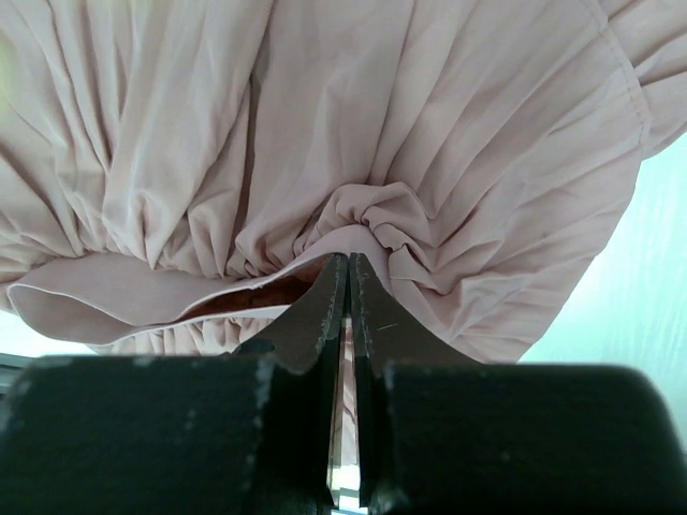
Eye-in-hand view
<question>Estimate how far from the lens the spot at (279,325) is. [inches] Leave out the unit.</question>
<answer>3.6</answer>
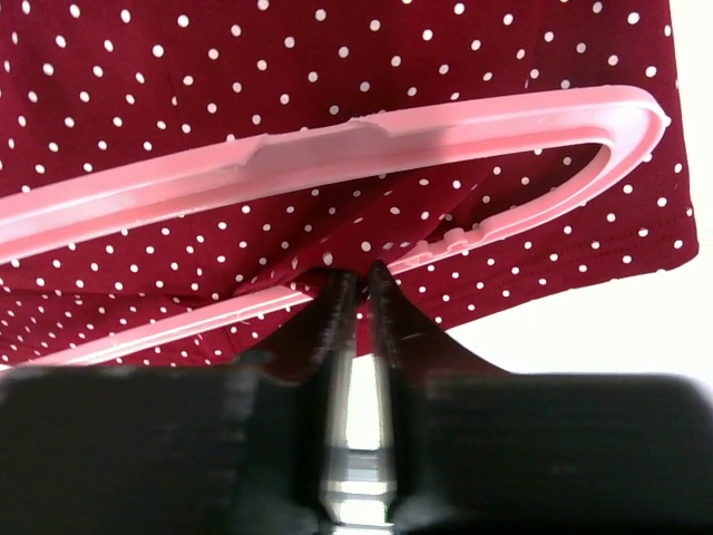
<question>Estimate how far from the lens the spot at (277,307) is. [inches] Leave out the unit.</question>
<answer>7.9</answer>
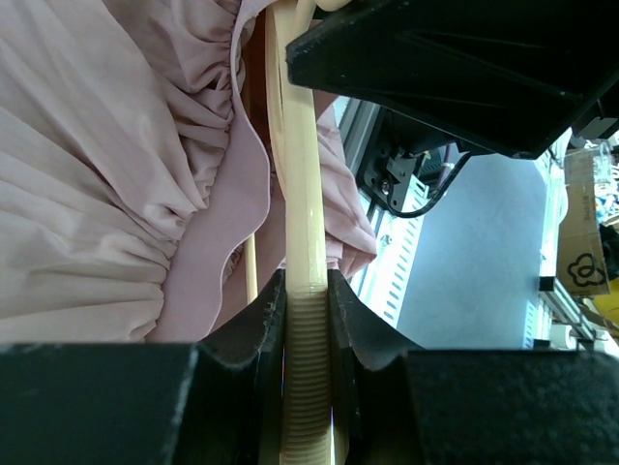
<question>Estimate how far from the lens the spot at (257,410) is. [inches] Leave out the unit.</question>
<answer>2.3</answer>
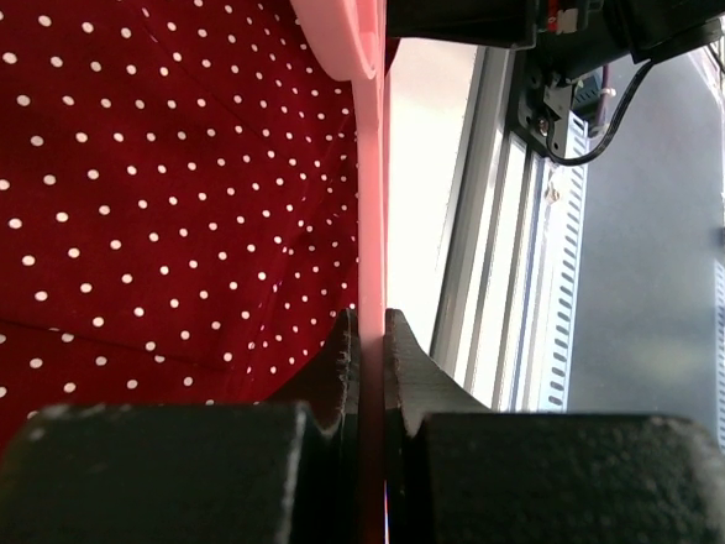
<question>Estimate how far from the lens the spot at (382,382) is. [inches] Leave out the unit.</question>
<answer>3.8</answer>
